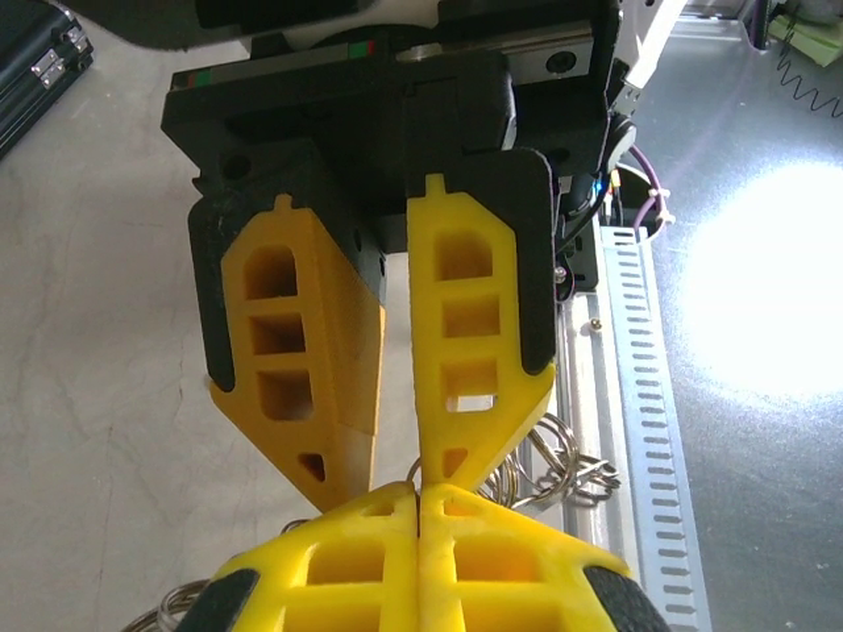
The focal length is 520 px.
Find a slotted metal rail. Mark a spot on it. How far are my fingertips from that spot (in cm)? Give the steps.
Where the fingertips would meet: at (418, 513), depth ≈ 9.3 cm
Slotted metal rail: at (632, 395), depth ≈ 39.6 cm
Forward = object depth − fingertip depth = 39.6 − 9.3 = 30.3 cm
Right of the fingertips ≈ 16.7 cm
Down from the fingertips ≈ 2.5 cm
Distance = √(forward² + right² + down²) = √(30.3² + 16.7² + 2.5²) = 34.7 cm
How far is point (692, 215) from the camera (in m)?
0.475
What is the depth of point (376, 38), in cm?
10.5
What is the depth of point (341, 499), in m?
0.102
